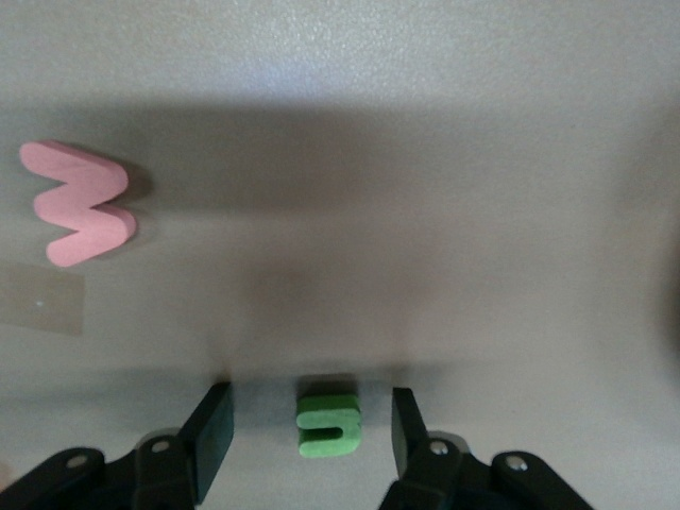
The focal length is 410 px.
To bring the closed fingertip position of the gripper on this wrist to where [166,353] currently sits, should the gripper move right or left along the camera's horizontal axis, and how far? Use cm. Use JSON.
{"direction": "left", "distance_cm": 5.1}

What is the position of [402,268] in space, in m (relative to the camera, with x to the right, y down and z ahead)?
(0.020, 0.004, 0.139)

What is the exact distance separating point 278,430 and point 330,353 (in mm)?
40

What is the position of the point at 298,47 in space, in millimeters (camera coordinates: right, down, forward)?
(-12, -58, 113)

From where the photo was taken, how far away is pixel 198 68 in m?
0.11

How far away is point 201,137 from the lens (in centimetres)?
12.0

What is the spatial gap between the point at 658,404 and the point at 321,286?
15.0cm

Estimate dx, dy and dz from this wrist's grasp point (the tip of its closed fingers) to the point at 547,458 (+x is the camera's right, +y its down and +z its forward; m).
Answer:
(0.099, 0.027, 0.012)

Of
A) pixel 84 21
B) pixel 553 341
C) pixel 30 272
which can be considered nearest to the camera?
pixel 84 21

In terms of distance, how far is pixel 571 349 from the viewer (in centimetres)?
15.6

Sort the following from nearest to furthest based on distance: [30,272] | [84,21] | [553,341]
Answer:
[84,21]
[30,272]
[553,341]

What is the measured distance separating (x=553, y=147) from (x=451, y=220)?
0.04 metres

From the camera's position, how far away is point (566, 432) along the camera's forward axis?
0.17 m

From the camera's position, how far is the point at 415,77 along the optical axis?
0.12 metres

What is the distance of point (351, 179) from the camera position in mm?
127

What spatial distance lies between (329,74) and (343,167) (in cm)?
2.6

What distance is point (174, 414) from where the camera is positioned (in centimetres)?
15.4

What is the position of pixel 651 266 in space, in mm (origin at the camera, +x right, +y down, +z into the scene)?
(110, 3, 145)

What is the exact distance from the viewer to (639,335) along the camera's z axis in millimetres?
155

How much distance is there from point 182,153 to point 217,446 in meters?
0.10

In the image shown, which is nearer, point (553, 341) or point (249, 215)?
point (249, 215)

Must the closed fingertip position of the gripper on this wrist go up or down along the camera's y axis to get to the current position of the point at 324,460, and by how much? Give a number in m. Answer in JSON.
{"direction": "down", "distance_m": 0.024}

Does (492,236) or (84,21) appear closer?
(84,21)

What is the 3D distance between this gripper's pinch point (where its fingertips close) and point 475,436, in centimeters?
6.7

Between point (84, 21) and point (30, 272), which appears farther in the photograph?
point (30, 272)

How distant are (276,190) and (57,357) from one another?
0.10 metres

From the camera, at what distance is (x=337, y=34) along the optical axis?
0.11 m
